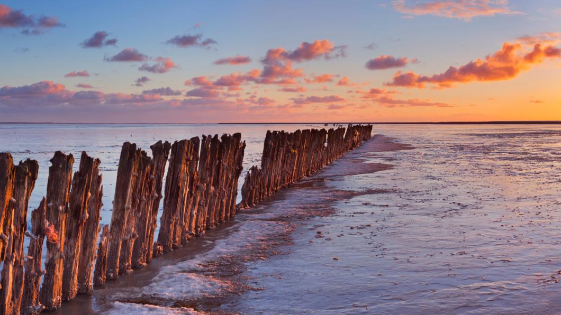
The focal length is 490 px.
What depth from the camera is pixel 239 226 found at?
381 inches

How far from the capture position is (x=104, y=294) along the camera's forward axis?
5820 mm

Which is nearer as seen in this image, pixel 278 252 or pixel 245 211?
pixel 278 252

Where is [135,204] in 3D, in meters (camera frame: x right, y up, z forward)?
(-1.93, -0.62, 6.48)

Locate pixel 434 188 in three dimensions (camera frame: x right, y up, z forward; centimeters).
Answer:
(454, -92, 1437)

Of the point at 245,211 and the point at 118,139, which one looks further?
the point at 118,139

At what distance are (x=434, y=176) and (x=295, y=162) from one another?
17.0ft

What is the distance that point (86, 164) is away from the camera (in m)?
5.55

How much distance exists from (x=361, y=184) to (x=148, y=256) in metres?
10.1

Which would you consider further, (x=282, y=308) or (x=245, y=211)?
(x=245, y=211)

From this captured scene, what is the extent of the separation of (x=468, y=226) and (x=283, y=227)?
11.3 ft

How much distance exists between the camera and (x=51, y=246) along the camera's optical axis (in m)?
5.20

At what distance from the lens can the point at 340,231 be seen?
905 centimetres

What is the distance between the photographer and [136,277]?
642 cm

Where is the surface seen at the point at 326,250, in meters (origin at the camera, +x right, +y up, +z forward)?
(0.73, -1.48, 7.71)

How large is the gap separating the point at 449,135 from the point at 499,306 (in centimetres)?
6962

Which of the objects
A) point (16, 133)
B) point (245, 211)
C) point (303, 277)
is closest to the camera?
point (303, 277)

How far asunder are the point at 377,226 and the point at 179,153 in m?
4.04

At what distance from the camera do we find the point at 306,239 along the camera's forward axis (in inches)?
335

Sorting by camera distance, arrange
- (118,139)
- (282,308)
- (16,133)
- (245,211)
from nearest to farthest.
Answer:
(282,308) → (245,211) → (118,139) → (16,133)

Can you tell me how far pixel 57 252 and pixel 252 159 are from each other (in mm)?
19777

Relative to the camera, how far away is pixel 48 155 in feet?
86.1

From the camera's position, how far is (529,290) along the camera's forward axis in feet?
18.7
